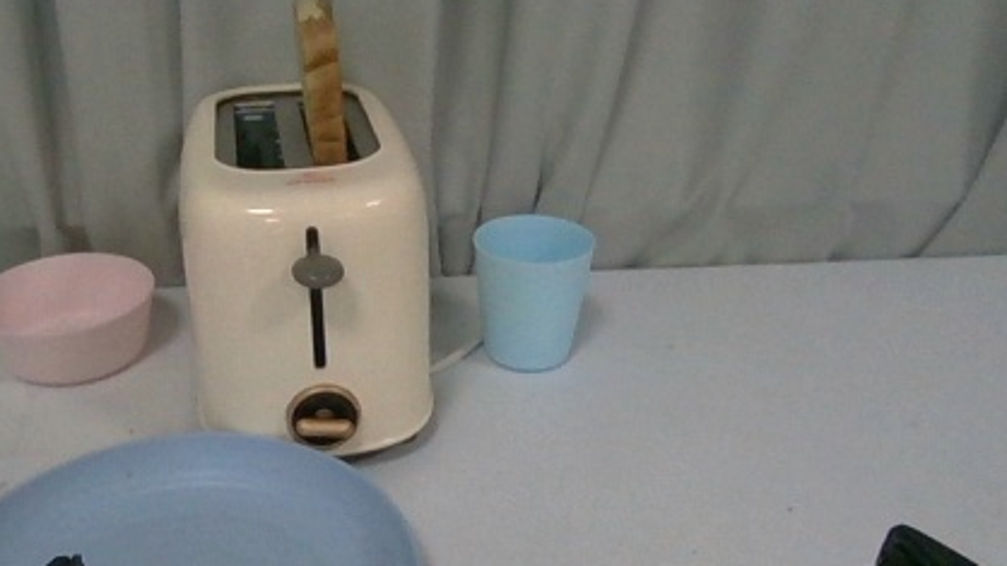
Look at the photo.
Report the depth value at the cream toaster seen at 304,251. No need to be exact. about 0.47 m
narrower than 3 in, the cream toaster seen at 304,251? nope
